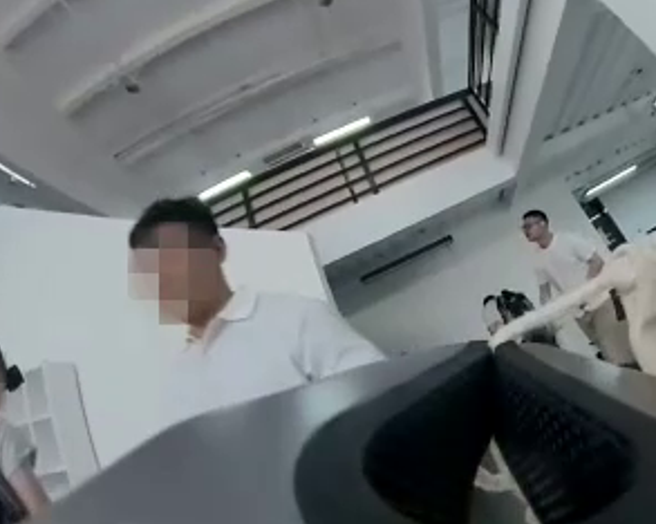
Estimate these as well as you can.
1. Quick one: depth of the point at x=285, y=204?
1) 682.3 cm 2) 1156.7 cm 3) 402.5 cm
3)
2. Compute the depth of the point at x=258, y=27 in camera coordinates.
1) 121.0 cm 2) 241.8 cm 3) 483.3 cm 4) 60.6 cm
3)
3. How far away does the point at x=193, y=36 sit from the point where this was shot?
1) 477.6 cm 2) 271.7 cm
1)
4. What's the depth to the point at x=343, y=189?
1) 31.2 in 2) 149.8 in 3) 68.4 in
2)
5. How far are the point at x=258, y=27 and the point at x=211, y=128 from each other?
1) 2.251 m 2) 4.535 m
1)
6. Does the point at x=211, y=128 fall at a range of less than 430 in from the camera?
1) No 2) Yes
2)
